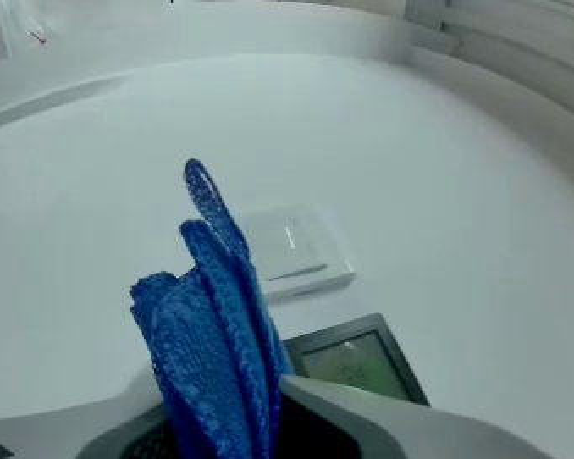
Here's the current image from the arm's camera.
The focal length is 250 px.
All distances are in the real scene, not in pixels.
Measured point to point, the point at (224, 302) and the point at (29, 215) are thirty-one centimetres apart.
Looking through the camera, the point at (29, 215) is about twenty-one centimetres away.
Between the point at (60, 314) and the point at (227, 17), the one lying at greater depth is the point at (227, 17).
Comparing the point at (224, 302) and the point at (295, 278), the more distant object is the point at (295, 278).
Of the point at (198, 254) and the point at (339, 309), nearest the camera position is the point at (198, 254).
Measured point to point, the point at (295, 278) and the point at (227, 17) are one hundred twenty-six centimetres apart.
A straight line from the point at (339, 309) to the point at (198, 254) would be twelve centimetres long.
